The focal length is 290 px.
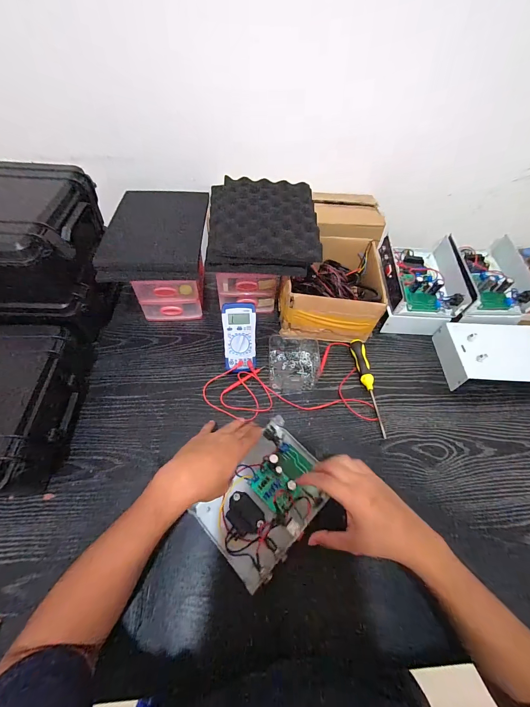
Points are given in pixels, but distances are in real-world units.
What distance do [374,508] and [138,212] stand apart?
68.4cm

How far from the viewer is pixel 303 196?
62.8 cm

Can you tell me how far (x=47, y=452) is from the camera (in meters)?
0.477

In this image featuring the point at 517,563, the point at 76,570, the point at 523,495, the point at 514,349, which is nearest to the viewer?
the point at 76,570

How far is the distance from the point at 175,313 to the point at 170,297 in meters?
0.050

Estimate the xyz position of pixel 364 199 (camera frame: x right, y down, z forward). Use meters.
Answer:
(0.339, -0.520, 0.967)

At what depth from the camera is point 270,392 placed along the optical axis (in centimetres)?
57.7

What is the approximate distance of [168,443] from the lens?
1.703 feet

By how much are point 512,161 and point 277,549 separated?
1424 millimetres

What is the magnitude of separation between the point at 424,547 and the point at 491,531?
9.55 inches

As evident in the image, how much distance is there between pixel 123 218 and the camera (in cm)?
59.6

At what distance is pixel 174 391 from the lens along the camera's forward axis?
0.580m

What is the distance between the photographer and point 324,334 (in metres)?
0.640

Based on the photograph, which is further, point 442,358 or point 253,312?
point 442,358

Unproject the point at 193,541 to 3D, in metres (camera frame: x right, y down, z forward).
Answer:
(-0.110, 0.288, 0.437)

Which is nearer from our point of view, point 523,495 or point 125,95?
point 523,495

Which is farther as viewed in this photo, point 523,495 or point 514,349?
point 514,349

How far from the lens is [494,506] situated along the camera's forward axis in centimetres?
49.1

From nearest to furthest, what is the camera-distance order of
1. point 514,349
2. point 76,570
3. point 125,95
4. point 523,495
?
point 76,570
point 523,495
point 514,349
point 125,95

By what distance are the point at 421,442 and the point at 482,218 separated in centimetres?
102.1

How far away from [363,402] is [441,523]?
0.232 m

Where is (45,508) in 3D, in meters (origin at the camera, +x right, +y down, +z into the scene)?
(-0.352, 0.249, 0.458)

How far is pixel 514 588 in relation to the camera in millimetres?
435
